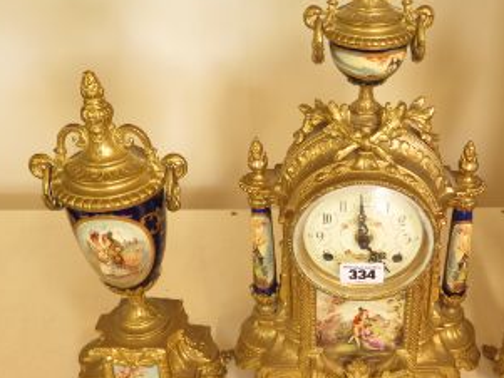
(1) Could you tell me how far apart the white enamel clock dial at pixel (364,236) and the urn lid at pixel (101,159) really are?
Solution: My estimate is 0.211 m.
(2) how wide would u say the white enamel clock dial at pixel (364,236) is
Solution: 0.107 m or so.
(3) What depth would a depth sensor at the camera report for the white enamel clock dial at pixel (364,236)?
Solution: It's about 0.862 m away.
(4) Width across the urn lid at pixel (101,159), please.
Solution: Something like 0.085 m.
